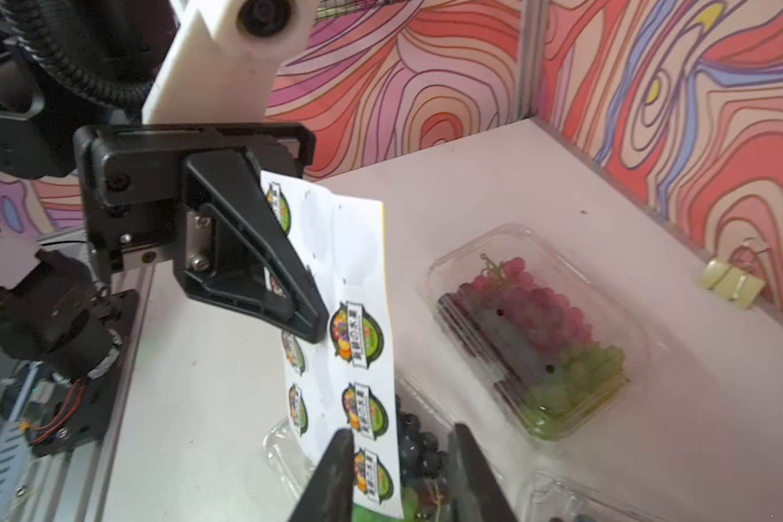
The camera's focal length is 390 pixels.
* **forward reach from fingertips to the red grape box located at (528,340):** 23.4 centimeters
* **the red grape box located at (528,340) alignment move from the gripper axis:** right: 11.9 centimeters; down: 17.8 centimeters
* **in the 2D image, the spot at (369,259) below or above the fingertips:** above
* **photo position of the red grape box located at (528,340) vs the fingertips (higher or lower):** higher
